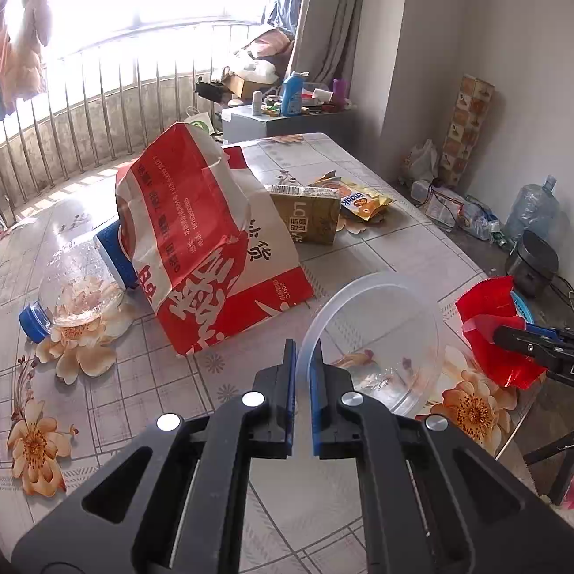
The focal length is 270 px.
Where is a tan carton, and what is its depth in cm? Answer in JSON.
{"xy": [309, 212], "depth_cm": 24.0}
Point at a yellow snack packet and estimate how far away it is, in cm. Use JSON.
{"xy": [364, 201], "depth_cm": 32.2}
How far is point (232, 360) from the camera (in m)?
0.18
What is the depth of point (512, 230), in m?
1.12
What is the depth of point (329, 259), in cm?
25.9
